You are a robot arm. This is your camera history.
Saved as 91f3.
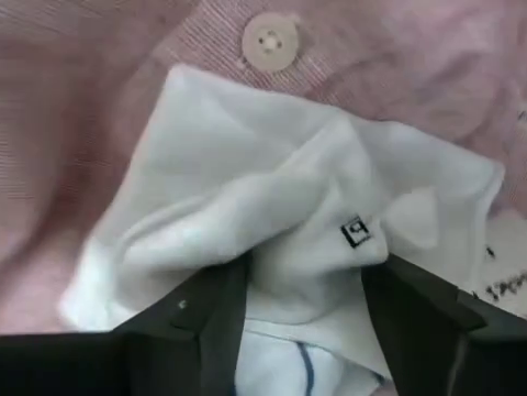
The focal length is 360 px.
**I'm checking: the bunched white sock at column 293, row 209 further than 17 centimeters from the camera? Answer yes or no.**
no

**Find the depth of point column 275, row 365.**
about 10.0 centimeters

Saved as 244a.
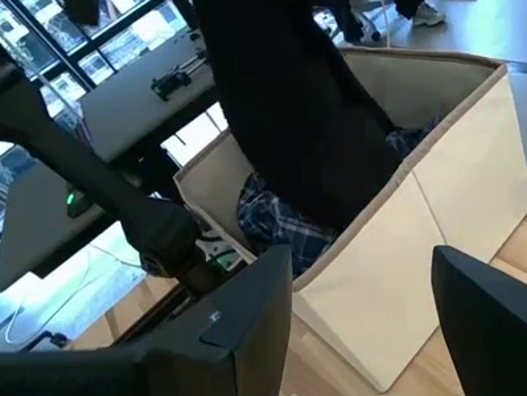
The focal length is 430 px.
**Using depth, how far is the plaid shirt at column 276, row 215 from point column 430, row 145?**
about 19.4 centimeters

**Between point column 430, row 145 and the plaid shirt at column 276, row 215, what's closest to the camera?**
point column 430, row 145

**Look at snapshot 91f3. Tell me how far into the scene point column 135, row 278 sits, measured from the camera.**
about 9.2 centimeters

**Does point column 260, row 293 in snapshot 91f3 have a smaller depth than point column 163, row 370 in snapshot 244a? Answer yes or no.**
no

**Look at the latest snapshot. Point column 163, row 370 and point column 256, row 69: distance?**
about 36.2 centimeters

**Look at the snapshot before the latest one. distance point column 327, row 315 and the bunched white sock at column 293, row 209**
about 3.3 centimeters

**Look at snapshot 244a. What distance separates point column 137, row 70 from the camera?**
about 132.9 centimeters

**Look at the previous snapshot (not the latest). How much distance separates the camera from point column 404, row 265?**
about 8.9 centimeters

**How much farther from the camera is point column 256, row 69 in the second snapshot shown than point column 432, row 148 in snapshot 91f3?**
27.3 centimeters

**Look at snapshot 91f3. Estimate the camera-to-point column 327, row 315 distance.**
about 10.0 centimeters

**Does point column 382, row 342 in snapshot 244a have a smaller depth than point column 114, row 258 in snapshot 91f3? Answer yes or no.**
no

